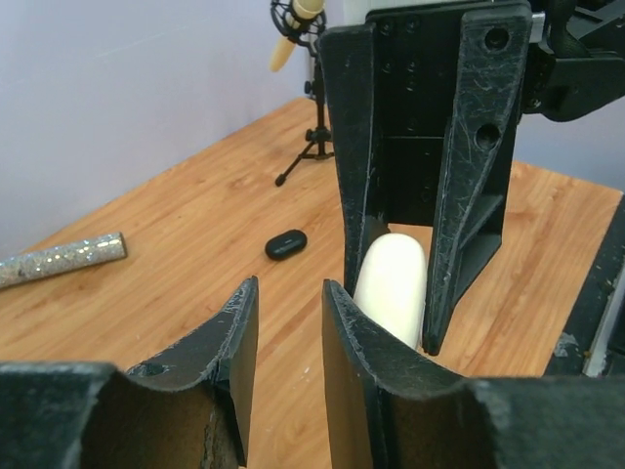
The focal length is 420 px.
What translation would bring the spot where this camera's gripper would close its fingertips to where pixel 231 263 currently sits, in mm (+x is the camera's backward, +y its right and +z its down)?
(-470, -112, 24)

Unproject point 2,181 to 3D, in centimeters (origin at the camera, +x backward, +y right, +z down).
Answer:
(-59.2, -45.2, -7.8)

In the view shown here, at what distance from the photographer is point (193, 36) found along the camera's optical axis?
75.3 centimetres

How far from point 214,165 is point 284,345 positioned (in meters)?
0.442

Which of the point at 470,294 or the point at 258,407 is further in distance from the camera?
the point at 470,294

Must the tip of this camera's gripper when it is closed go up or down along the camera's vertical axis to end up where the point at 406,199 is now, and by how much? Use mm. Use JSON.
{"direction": "up", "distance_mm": 36}

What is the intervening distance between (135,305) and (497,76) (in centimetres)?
53.5

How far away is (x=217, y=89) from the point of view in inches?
33.18

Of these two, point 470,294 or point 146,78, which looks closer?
point 470,294

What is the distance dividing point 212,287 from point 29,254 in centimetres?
27.0

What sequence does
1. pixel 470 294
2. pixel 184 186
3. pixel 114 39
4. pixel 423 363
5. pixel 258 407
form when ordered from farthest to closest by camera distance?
1. pixel 184 186
2. pixel 114 39
3. pixel 470 294
4. pixel 258 407
5. pixel 423 363

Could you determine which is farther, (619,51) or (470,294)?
(470,294)

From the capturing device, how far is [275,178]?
785 millimetres

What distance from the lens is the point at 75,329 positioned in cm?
53.3

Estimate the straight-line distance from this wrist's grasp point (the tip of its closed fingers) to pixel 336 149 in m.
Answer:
0.063

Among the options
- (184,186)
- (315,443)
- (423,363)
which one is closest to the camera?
(423,363)

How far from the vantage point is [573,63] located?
0.760ft

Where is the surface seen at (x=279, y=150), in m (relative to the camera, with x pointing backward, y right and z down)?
(-0.859, -0.068, -0.170)

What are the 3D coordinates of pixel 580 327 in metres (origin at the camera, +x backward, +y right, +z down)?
(-0.526, 0.328, 0.115)

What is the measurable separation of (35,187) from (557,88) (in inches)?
27.02

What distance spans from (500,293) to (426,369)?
1.777 feet

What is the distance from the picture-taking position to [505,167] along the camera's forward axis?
17.8 cm

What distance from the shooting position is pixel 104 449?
3.2 cm

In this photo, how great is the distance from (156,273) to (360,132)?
513 mm

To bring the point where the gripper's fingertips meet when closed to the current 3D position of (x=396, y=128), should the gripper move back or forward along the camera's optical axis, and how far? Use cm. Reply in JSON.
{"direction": "forward", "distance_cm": 4.0}

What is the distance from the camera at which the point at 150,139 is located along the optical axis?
76.3 centimetres

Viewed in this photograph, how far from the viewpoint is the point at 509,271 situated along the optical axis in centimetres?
59.4
